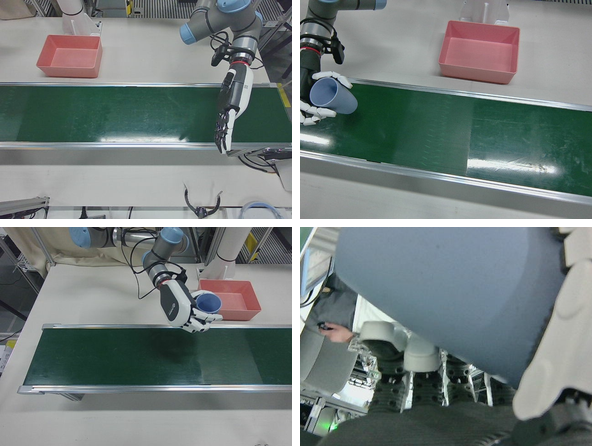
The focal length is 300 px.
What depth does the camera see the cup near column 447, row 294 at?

Approximately 12.7 cm.

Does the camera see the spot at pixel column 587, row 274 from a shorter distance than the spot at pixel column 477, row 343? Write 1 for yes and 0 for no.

1

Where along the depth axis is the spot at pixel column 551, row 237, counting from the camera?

Approximately 12.7 cm.

